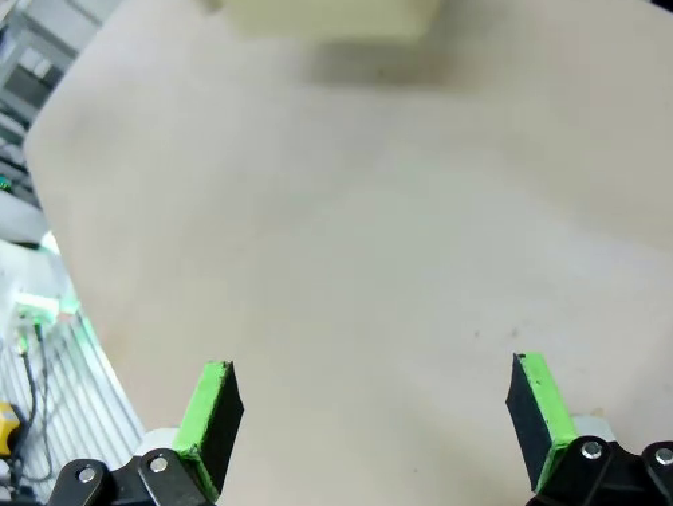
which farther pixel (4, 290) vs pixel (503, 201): pixel (4, 290)
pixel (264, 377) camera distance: 15 inches
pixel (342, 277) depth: 15 inches
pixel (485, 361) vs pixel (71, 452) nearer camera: pixel (485, 361)
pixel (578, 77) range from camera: 13 inches
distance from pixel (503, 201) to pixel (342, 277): 5 inches
